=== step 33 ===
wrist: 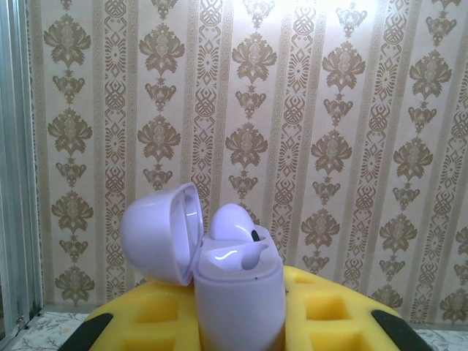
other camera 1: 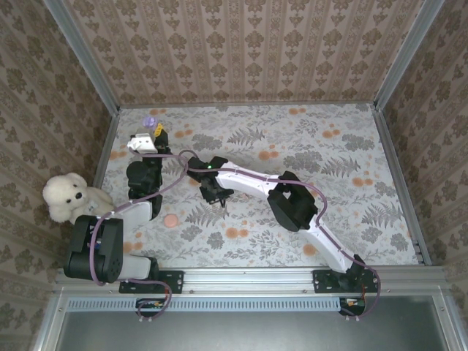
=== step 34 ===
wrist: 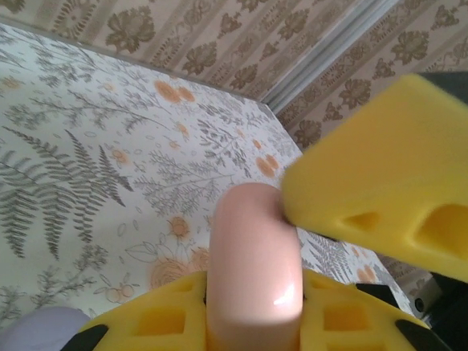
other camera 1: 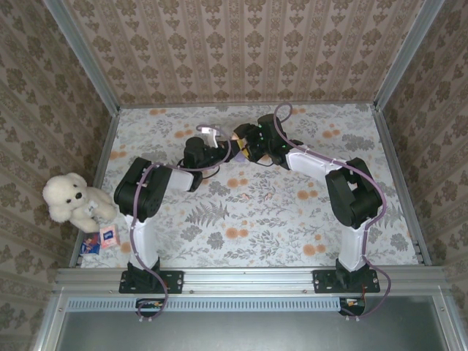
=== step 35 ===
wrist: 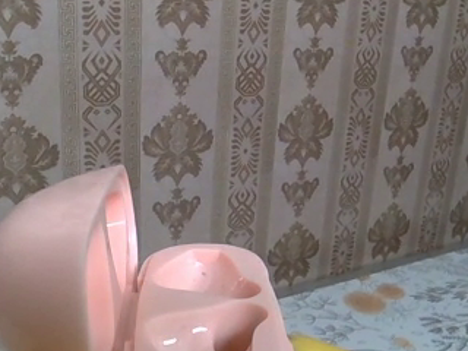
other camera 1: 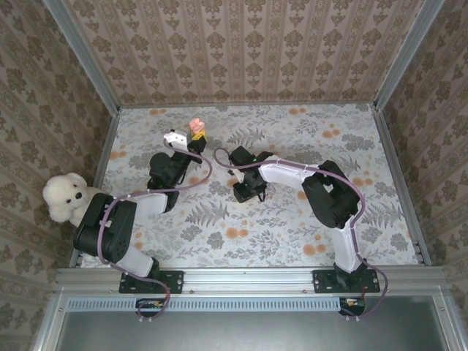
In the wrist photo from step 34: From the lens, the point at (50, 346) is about 6 inches away.
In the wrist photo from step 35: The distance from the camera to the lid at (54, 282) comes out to 2 inches.
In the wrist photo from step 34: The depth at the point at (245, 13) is 19 inches.
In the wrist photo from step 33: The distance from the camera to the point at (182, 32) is 17 inches.
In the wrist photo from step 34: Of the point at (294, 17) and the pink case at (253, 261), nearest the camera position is the pink case at (253, 261).
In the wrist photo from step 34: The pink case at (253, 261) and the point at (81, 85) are 12 inches apart.
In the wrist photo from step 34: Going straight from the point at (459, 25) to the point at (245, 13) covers 16 inches.
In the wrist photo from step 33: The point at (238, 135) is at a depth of 18 inches.
